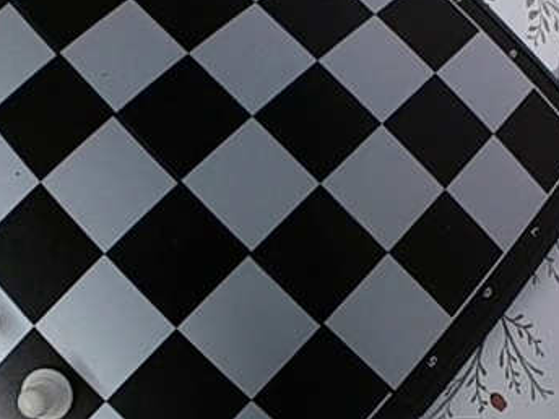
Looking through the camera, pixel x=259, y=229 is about 173 mm away.
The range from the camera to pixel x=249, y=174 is 176 mm.
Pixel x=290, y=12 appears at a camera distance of 191 mm.
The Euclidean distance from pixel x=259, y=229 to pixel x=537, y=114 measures 119 mm.
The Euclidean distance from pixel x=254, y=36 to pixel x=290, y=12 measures 17 mm.
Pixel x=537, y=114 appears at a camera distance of 200 mm.
